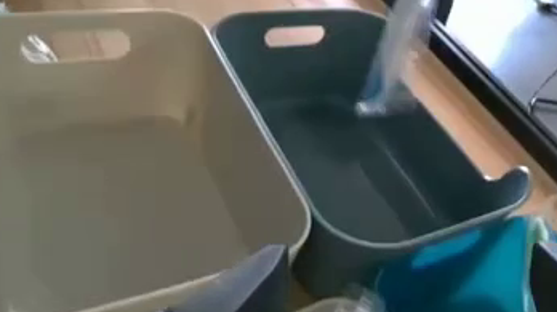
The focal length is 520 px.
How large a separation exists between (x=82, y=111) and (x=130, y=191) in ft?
0.218

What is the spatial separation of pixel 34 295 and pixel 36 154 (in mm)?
99

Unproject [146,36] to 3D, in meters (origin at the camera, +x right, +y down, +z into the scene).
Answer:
(-0.079, -0.074, 0.342)

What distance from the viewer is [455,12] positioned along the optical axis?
2.430 metres

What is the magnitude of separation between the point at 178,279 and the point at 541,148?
1.031 ft

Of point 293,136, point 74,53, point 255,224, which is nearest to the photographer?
point 255,224

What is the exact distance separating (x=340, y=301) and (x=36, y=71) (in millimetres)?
227

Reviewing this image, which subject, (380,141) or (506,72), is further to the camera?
(506,72)

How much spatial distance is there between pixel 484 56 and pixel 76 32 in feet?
7.003

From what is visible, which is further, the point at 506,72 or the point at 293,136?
the point at 506,72

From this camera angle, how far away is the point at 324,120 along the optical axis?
16.06 inches

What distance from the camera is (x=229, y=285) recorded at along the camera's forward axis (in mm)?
84

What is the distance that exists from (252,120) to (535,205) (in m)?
0.242

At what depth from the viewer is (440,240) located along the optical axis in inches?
9.84

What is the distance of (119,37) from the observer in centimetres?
35.0

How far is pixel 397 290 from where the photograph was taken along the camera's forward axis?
0.859ft

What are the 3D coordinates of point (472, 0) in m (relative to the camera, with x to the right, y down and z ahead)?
(0.997, -0.799, 2.551)

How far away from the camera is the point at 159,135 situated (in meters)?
0.371

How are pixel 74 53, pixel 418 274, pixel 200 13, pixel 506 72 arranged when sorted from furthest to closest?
pixel 506 72
pixel 200 13
pixel 74 53
pixel 418 274

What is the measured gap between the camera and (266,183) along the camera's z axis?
27.5cm

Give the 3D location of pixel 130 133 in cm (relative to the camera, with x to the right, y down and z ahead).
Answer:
(-9.6, -1.5, 36.8)

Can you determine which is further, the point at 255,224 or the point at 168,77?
the point at 168,77

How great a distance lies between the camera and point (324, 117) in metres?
0.411
